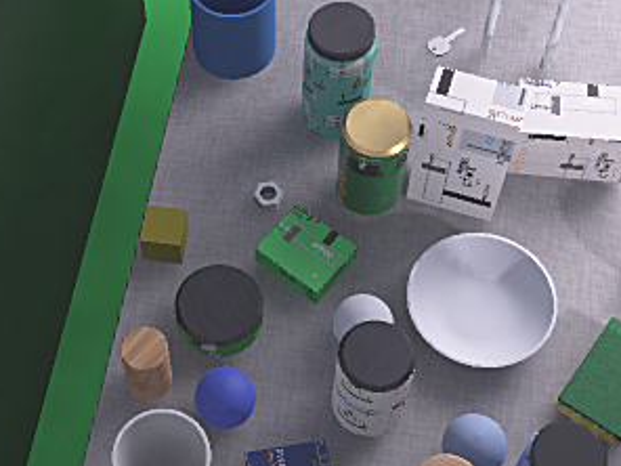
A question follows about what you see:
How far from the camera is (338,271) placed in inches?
49.62

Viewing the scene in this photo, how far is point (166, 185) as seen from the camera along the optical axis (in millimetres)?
1322

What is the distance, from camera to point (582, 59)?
1412 mm

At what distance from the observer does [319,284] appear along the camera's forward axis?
48.96 inches

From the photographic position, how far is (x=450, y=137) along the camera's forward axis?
47.50 inches

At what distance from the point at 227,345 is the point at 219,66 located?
32.7 cm

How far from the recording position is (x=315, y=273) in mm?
1249

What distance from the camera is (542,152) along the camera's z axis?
1.302 meters

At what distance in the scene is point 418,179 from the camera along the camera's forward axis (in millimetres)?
1286

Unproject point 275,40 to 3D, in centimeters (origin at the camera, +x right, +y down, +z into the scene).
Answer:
(-3.8, -21.2, 141.3)

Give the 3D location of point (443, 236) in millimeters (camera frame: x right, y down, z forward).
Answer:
(132, 3, 1305)

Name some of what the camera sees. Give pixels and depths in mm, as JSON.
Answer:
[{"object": "ball", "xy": [477, 441], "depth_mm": 1147}, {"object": "can", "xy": [219, 309], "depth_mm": 1220}]
